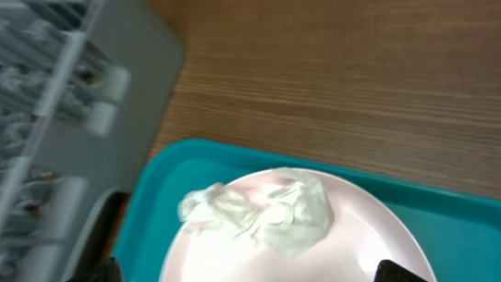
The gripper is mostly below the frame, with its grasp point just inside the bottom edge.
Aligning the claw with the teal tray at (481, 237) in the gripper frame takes 6 inches to the right and 2 inches down.
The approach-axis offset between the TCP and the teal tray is 4 inches.
